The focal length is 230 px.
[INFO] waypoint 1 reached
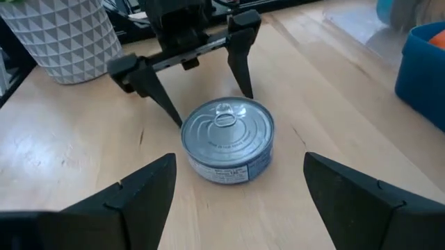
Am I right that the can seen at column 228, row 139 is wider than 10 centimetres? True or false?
False.
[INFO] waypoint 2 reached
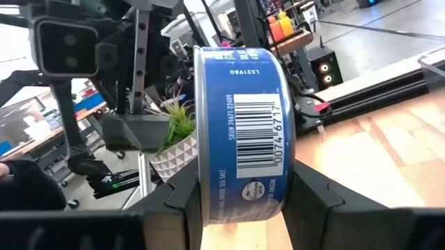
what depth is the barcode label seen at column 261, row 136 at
The camera is separated from the barcode label seen at column 261, row 136 by 7.7 centimetres.
